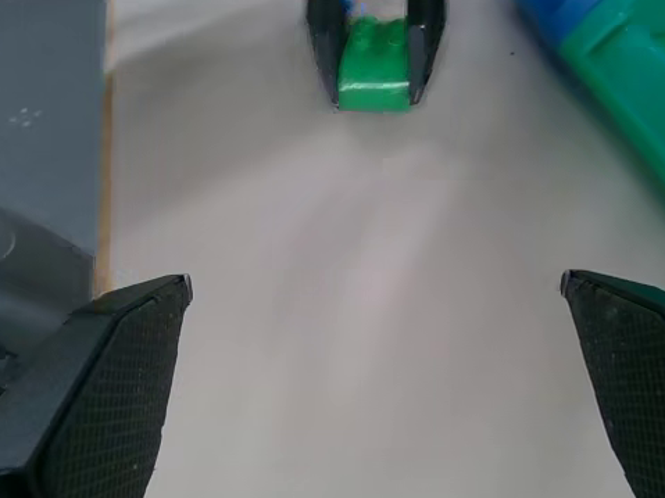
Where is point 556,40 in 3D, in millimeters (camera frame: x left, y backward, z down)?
(-98, -236, -92)

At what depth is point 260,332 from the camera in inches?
7.49

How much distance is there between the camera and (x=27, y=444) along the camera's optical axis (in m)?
0.056

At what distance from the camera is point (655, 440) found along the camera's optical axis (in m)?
0.073

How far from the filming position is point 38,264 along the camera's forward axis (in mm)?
386

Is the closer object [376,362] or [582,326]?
[582,326]

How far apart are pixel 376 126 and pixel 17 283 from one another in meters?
0.267

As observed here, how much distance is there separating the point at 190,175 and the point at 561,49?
6.65 inches

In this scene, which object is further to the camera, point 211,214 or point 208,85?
point 208,85

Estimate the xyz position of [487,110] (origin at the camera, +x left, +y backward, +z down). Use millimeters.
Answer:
(-73, -253, -65)

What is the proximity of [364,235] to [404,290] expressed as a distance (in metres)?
0.029

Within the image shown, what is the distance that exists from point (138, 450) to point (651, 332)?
74mm

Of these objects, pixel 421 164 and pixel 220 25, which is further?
pixel 220 25

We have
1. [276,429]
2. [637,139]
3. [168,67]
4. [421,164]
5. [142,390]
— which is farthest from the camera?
[168,67]

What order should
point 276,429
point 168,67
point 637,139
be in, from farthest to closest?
point 168,67 → point 637,139 → point 276,429

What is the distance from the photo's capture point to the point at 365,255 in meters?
0.207

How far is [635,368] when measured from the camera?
3.09 inches

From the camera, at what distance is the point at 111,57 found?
280 millimetres

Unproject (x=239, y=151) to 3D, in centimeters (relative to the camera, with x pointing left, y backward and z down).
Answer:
(4.0, -24.1, -4.3)

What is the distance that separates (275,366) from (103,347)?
11.6cm

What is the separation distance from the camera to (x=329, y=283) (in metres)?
0.201

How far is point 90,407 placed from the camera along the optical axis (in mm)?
65

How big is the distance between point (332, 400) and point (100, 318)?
0.363ft
